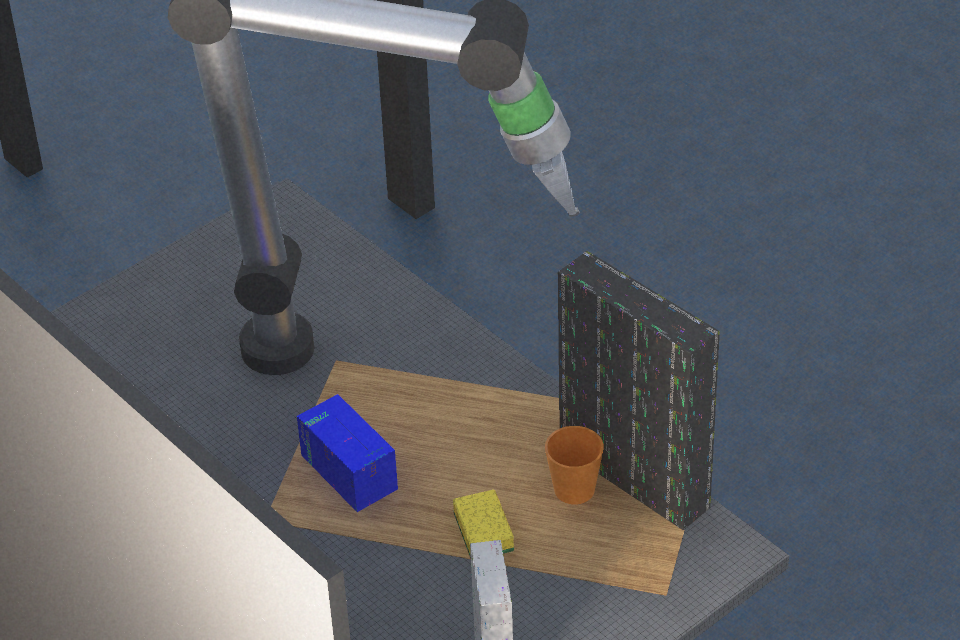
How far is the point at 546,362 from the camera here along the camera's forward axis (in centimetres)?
447.3

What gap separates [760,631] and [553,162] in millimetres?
1305

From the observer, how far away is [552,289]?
462.0 cm

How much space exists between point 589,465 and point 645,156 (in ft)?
6.462

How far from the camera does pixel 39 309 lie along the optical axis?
260.4cm

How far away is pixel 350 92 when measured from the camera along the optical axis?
5092mm

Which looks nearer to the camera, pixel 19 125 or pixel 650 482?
pixel 650 482

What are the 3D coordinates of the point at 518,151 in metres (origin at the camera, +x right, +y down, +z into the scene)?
(0.048, -0.209, 2.955)

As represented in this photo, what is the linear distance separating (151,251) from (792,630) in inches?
60.66

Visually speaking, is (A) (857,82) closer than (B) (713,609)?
No

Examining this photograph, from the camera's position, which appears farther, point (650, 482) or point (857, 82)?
point (857, 82)

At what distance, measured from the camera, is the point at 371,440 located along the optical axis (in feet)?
10.057

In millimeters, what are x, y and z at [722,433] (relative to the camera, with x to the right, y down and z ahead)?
(440, 206, 4325)

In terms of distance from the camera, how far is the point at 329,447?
305.9 cm

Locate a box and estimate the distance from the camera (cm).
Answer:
[347, 452], 305.1 cm

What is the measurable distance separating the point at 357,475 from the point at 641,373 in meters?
0.395

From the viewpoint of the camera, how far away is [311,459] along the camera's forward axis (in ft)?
10.265

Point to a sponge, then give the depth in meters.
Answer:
(483, 520), 3.023 meters

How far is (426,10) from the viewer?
9.435ft
